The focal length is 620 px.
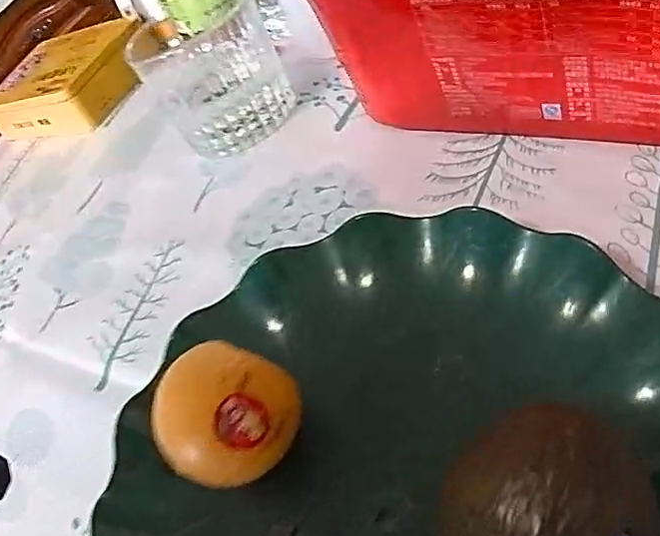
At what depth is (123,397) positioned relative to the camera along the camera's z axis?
0.959 ft

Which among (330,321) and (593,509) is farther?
(330,321)

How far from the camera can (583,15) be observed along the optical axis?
21.7 cm

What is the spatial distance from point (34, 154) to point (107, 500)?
15.62 inches

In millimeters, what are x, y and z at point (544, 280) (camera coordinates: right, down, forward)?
(81, 4, 221)

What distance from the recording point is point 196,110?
363 mm

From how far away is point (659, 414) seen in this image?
0.18m

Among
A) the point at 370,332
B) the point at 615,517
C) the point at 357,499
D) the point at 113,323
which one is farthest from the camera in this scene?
the point at 113,323

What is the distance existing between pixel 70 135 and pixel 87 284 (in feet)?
0.69

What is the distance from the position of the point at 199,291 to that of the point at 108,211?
0.13m

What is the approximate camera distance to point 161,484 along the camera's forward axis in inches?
9.18

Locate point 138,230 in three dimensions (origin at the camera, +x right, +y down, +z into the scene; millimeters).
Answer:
(-120, -27, 370)

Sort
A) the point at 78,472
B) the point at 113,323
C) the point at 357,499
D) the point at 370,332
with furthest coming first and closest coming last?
1. the point at 113,323
2. the point at 78,472
3. the point at 370,332
4. the point at 357,499

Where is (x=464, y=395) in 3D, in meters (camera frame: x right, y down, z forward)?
(0.049, 0.047, 0.217)

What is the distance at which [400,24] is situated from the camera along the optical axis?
25.7 centimetres

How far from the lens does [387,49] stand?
0.908 feet

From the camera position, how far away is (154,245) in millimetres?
354

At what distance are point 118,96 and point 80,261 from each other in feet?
0.61

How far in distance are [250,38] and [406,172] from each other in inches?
5.01

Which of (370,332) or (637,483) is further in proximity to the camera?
(370,332)

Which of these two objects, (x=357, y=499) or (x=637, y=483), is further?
(x=357, y=499)

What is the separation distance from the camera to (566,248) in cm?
21.8

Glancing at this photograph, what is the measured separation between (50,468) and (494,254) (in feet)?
0.80
